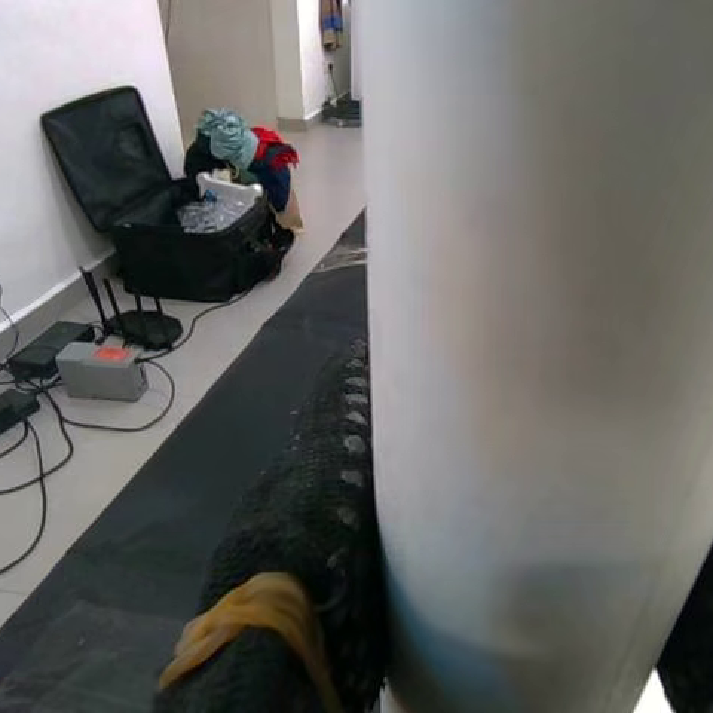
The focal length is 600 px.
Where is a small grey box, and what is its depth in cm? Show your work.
Location: (103, 370)
Edge pixels: (58, 370), (143, 370)
Size in pixels = 143 − 58 = 85 px
Physical size ≈ 16.4 cm
Depth = focal length × physical size / size in pixels = 600 × 16.4 / 85 = 115.8 cm
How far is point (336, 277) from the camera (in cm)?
43.2
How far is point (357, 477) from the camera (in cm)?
6.1
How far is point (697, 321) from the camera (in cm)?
5.0
